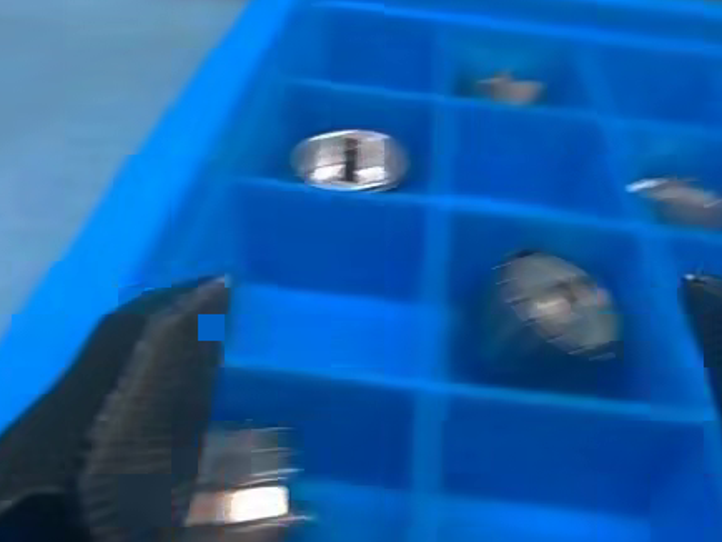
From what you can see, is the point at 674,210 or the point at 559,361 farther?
the point at 674,210

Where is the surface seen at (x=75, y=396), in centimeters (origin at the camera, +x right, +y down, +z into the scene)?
(-2.8, 1.2, 6.5)

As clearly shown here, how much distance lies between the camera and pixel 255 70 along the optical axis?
18.1cm

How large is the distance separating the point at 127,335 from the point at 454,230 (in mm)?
111

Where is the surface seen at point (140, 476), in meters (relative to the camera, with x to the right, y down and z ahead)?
(-0.023, 0.021, 0.068)

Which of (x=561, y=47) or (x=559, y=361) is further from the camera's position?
(x=561, y=47)

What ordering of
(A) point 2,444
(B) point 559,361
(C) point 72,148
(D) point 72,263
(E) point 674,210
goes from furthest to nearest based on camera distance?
(C) point 72,148 > (E) point 674,210 > (B) point 559,361 > (D) point 72,263 > (A) point 2,444

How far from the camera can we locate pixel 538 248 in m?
0.169

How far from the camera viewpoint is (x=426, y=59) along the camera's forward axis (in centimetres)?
25.0

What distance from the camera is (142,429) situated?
0.224 feet

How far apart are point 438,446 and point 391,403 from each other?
1.2cm

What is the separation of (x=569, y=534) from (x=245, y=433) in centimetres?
7.0

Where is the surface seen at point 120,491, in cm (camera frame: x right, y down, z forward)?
(-2.3, 2.1, 6.4)

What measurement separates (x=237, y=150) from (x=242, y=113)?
0.034ft

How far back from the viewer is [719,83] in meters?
0.241

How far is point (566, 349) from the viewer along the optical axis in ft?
0.479

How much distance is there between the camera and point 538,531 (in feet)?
0.436

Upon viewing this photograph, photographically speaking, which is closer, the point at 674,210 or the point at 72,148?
the point at 674,210

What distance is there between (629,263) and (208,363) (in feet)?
0.386

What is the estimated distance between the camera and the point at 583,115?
0.205 m

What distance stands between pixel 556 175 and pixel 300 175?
84mm

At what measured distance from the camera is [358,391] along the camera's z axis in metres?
0.127

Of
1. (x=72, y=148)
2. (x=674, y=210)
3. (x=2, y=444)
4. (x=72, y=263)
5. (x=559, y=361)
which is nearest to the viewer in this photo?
(x=2, y=444)
